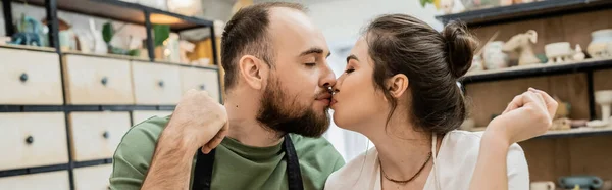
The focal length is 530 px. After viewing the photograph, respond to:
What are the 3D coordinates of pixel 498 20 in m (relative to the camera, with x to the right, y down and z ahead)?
(1.31, -0.50, 3.61)

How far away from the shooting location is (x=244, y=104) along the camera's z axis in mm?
1655

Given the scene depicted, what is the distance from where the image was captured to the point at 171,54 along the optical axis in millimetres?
3660

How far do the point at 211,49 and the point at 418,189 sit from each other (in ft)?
9.81

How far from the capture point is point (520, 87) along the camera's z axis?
11.7 ft

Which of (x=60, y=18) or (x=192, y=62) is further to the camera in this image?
(x=192, y=62)

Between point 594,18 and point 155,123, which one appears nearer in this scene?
point 155,123

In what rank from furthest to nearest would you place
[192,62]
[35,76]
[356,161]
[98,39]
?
[192,62]
[98,39]
[35,76]
[356,161]

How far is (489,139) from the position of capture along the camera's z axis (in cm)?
119

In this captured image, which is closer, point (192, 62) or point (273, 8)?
point (273, 8)

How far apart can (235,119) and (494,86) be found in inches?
97.9

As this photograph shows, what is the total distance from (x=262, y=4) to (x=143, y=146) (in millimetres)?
618

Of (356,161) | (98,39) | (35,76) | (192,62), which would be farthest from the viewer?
(192,62)

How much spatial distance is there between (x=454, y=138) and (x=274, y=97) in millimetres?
547

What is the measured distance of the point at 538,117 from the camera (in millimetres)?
1181

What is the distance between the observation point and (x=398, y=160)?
4.88 ft

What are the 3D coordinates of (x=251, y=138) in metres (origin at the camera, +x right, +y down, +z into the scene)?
(-0.17, 0.13, 1.64)

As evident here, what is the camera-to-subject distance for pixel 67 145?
2699 mm

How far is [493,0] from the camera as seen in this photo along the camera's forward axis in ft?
11.4

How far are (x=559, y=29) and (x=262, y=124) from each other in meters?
2.61

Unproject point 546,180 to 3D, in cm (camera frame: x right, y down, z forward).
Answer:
(158, 56, 350)

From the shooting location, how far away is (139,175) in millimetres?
1437

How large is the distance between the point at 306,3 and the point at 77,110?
2.52 meters
